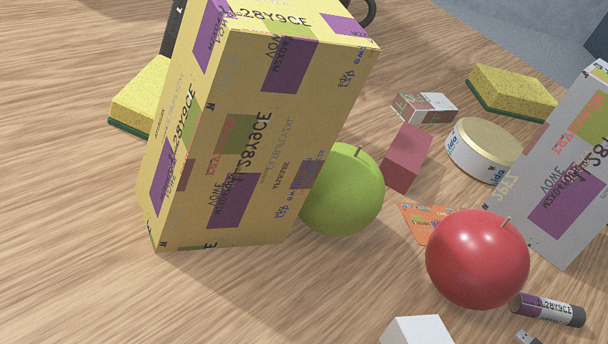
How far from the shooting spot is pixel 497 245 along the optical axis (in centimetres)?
45.3

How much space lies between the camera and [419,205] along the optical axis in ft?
1.910

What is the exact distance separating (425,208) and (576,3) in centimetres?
414.8

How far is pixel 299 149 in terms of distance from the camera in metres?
0.405

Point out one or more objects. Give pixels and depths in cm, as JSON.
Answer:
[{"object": "can", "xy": [482, 149], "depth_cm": 64.3}, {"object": "sponge", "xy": [510, 94], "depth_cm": 80.1}]

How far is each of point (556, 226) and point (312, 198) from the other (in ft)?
0.853

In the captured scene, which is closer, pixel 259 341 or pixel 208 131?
pixel 208 131

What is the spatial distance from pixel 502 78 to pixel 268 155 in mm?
538

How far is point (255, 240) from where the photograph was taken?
455 millimetres

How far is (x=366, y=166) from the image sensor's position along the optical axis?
0.469 m

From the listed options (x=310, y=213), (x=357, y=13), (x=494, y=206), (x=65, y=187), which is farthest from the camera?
(x=357, y=13)

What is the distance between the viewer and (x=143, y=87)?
0.518 meters

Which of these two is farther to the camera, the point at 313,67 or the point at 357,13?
the point at 357,13

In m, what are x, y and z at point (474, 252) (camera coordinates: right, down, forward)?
(0.125, 0.059, 0.451)

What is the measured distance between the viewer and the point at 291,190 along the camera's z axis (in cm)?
43.1

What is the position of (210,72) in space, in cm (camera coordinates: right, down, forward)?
(-5.2, -5.5, 34.0)

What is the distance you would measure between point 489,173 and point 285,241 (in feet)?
0.908

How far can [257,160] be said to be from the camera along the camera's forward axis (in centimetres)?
39.6
